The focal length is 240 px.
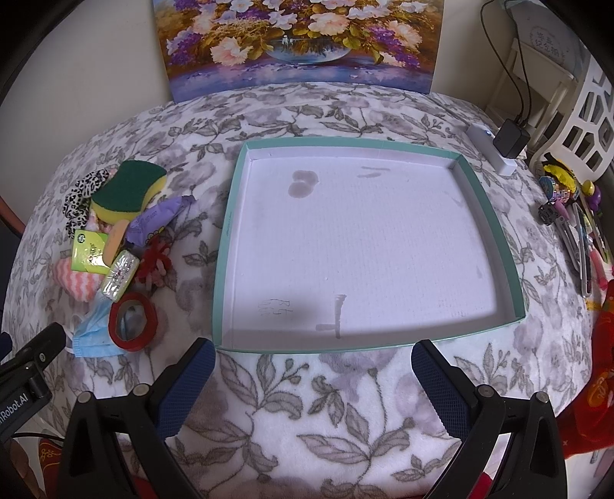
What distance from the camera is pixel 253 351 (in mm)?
166

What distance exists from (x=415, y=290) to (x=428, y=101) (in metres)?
0.45

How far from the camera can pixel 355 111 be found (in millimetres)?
321

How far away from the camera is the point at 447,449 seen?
0.14 metres

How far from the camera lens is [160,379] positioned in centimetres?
6.8

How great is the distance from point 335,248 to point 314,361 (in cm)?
10.2

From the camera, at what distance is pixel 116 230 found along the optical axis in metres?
0.17

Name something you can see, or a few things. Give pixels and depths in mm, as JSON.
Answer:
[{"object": "empty tray", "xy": [226, 246], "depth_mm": 194}]

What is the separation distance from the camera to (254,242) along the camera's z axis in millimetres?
220

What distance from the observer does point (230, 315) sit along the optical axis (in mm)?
191

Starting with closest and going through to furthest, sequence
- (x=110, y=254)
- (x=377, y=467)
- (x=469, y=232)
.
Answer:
(x=377, y=467), (x=110, y=254), (x=469, y=232)

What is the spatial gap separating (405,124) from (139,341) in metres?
0.46

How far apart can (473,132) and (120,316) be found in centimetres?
59.2

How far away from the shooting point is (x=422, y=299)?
7.79 inches

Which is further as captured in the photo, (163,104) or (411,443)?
(163,104)

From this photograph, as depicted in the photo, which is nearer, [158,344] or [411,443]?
[411,443]

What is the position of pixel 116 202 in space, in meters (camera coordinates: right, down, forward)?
(-0.213, -0.074, 0.184)

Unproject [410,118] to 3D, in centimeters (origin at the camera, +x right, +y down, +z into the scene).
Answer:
(17.4, -26.8, 32.4)
